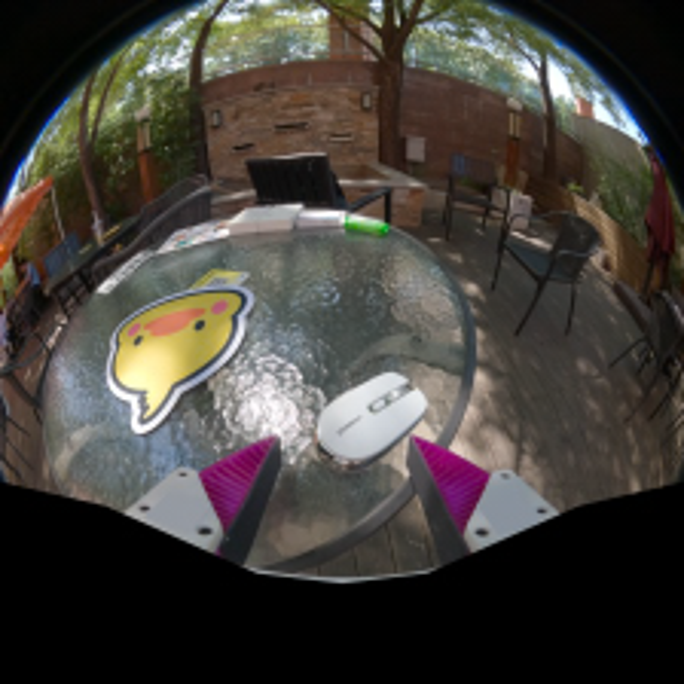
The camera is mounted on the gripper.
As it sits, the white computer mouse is 24 millimetres tall.
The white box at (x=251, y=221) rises 31 millimetres from the table.
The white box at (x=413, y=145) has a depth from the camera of 3314 millimetres.
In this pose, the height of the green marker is 22 millimetres.
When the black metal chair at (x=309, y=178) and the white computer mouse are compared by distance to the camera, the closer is the white computer mouse.
